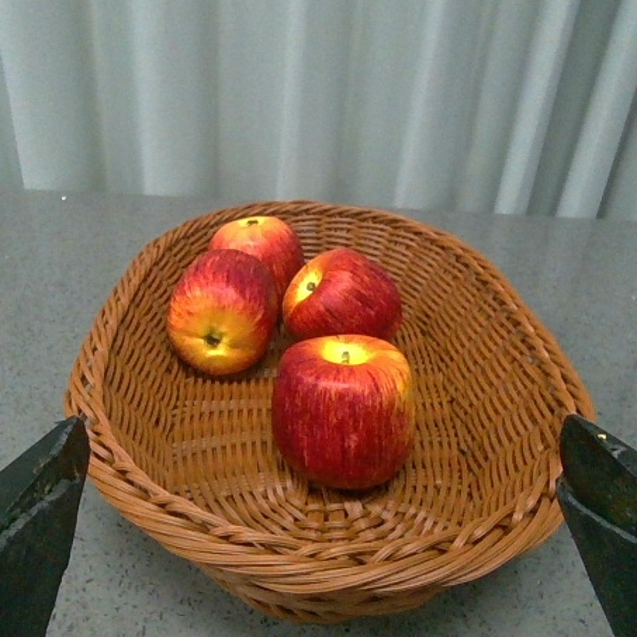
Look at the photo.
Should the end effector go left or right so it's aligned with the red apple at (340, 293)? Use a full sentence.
With respect to the fingers, the red apple at (340, 293) is located on the right.
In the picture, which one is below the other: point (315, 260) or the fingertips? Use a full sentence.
The fingertips appear below point (315, 260) in the picture.
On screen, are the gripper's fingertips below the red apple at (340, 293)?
Yes.
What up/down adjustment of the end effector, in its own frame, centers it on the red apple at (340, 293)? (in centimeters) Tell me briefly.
Go 8.1 cm down.
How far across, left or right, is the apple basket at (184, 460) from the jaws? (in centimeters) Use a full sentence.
The sideways correction needed to align the end effector with the apple basket at (184, 460) is 4.8 cm to the left.
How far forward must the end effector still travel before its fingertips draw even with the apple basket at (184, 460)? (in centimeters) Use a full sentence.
Ignoring sideways offset, the apple basket at (184, 460) is ahead of the fingertips along the approach axis by 12.5 cm.
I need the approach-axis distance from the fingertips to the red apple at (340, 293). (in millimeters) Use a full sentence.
The approach depth from the fingertips to the red apple at (340, 293) is about 200 mm.
